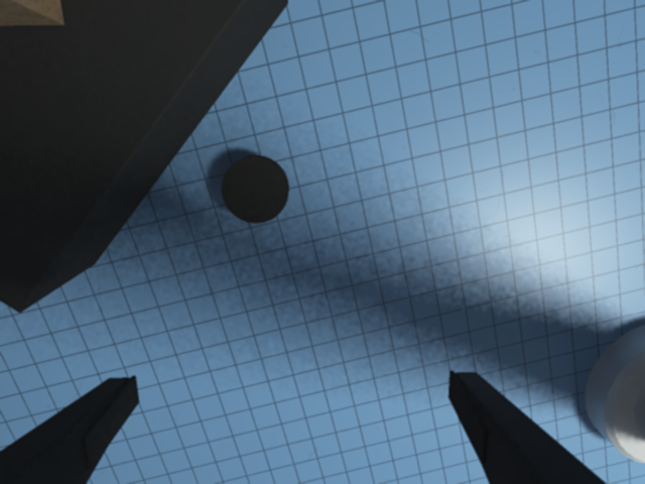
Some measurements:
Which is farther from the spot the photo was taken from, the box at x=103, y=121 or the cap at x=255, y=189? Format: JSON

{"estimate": "cap"}

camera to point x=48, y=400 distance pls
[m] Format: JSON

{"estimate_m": 0.244}

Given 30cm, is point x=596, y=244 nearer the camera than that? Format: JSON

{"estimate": true}

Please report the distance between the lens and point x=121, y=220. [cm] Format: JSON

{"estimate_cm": 20.7}

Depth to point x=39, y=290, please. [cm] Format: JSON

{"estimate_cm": 16.6}

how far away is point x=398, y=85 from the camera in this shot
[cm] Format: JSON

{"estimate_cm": 21.2}

